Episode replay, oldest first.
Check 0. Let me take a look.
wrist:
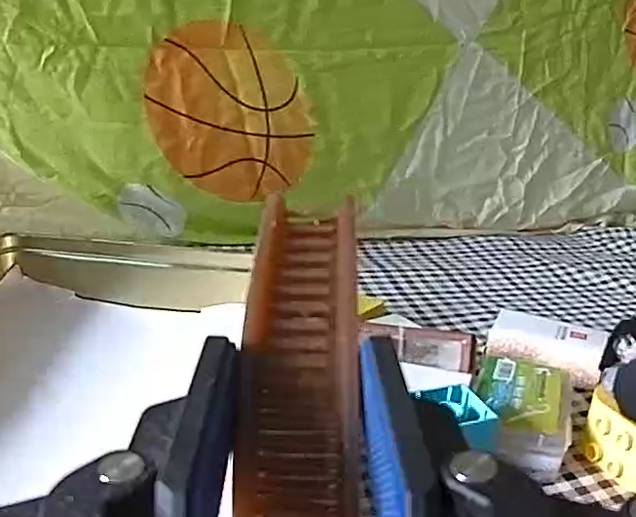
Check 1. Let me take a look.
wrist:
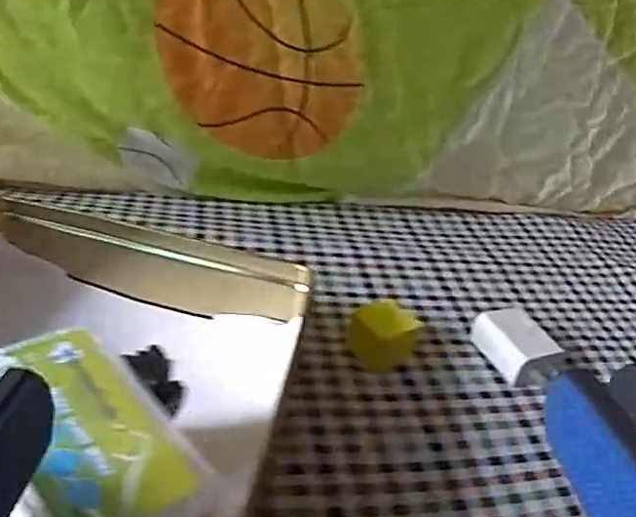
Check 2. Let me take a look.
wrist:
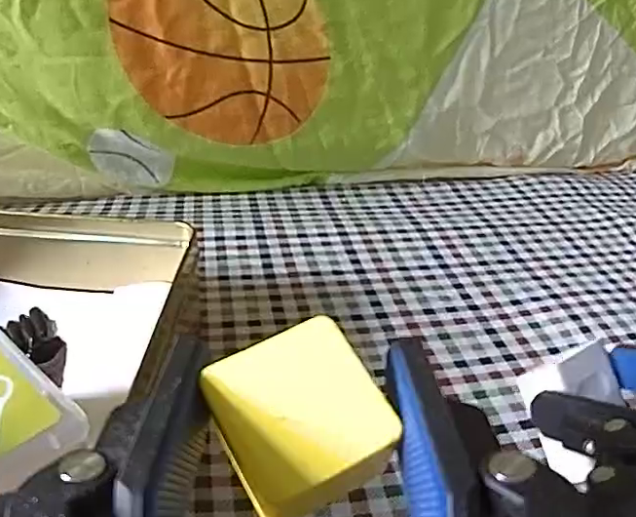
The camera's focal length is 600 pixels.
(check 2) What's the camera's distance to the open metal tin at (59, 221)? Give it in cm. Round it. 29
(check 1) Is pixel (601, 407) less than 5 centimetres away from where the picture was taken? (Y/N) N
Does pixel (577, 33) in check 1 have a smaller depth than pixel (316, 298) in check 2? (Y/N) N
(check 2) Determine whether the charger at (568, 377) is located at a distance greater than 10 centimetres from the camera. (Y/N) Y
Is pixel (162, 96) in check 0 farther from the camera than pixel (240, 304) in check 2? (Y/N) Y
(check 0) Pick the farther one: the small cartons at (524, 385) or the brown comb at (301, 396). small cartons
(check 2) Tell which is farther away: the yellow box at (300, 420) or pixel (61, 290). pixel (61, 290)
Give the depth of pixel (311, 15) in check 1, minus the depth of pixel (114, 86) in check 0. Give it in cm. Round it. -7
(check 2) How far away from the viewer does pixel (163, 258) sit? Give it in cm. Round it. 29
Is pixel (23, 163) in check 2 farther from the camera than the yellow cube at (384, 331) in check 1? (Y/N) Y
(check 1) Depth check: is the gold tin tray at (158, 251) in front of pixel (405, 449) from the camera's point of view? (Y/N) N
